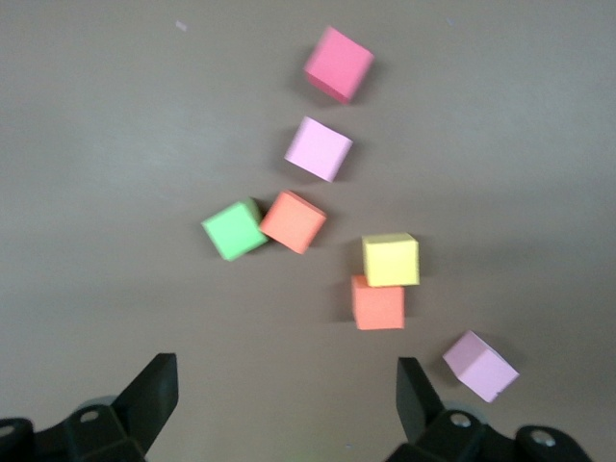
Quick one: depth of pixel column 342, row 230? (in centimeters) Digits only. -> 54.8
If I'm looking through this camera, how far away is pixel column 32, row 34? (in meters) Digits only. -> 0.510
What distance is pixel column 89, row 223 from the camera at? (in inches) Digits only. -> 21.9
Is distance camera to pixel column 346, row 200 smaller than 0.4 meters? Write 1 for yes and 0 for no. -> 0
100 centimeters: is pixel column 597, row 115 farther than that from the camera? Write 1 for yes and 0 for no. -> 0
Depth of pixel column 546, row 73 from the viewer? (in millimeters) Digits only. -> 501
